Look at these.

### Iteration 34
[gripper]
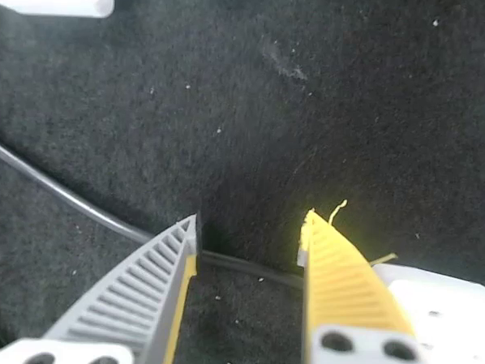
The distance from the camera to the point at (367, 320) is 8.2 cm.
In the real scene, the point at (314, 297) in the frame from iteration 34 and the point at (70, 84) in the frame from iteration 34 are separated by 9.9 cm, point to point.

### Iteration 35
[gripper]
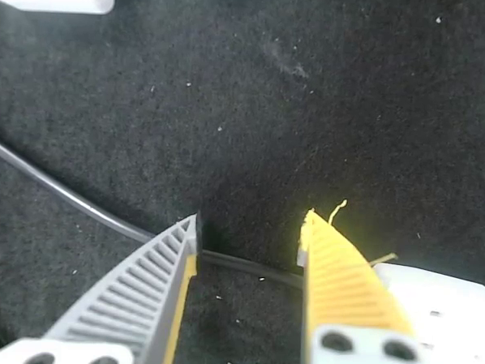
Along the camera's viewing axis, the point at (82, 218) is 12.5 cm out.
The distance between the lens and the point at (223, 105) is 12.6 cm.
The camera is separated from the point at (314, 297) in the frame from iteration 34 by 9.0 cm.

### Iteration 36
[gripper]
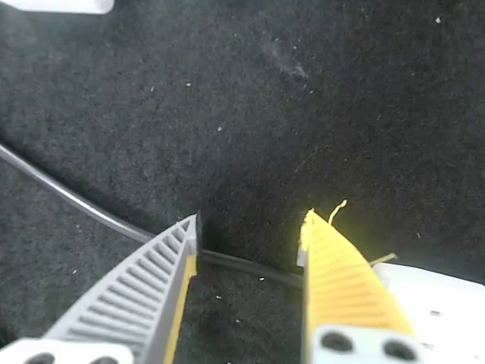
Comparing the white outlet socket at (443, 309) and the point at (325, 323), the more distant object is the white outlet socket at (443, 309).
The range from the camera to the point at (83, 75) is 11.9 cm.

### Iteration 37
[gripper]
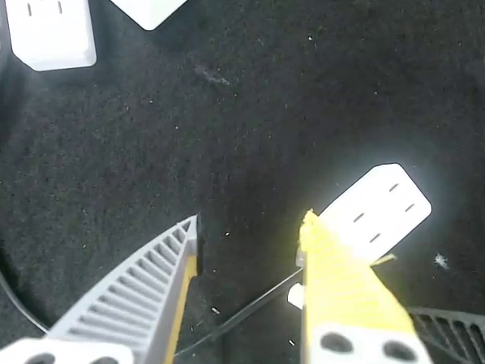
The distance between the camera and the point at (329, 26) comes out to 19.8 cm.
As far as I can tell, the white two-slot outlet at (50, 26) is 16.0 cm from the camera.
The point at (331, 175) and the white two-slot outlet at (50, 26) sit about 14.7 cm from each other.
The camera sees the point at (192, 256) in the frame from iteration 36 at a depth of 11.3 cm.
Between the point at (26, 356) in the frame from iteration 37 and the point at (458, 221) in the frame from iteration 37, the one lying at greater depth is the point at (458, 221) in the frame from iteration 37.
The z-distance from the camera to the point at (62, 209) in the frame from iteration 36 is 12.4 cm.
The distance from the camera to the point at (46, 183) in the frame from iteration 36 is 12.1 cm.
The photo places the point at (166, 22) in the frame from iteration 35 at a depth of 12.0 cm.
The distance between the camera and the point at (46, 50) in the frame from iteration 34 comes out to 11.7 cm.
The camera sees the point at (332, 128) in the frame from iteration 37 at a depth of 19.1 cm.
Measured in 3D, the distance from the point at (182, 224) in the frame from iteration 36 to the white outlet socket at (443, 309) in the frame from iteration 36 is 9.1 cm.
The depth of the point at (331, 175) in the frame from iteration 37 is 18.8 cm.
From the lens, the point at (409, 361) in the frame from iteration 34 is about 7.3 cm away.
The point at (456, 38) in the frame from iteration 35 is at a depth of 13.2 cm.
